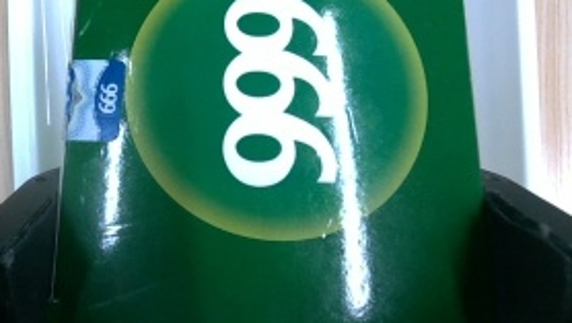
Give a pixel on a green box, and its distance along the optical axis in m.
(x=264, y=124), 0.083 m
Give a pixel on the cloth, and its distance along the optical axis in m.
not in this picture
